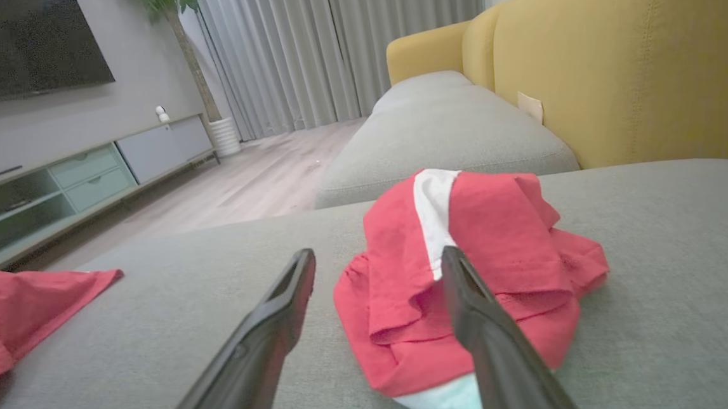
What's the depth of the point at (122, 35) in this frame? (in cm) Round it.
272
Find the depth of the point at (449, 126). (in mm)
799
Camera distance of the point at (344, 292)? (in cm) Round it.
23
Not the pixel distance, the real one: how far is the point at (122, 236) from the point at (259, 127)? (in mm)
2511
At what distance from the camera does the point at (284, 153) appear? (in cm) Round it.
289
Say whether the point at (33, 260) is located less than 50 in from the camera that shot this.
no
